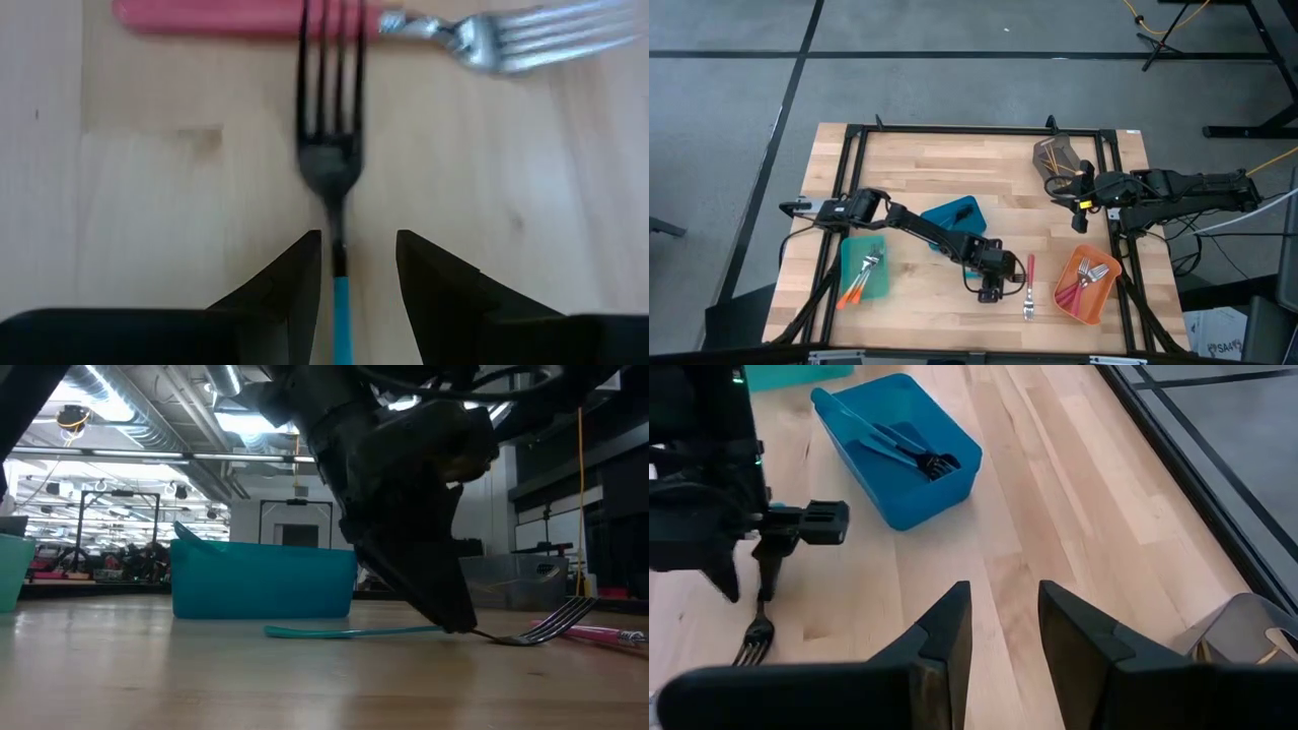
The separation between the fingertips and the blue-handled fork seen at (336, 192) measures 2 cm.
